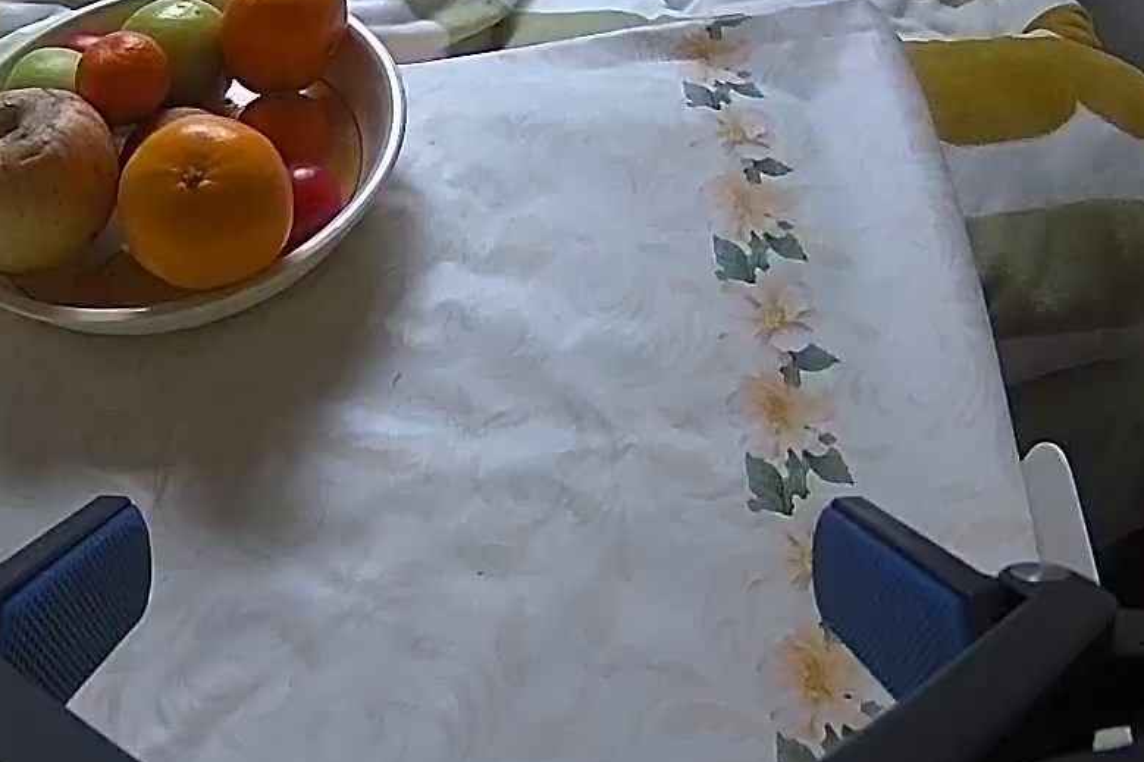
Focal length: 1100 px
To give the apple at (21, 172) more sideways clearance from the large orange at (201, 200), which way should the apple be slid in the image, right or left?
Left.
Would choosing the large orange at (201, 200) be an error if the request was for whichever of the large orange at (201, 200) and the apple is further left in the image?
Yes.
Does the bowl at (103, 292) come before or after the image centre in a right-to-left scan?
After.
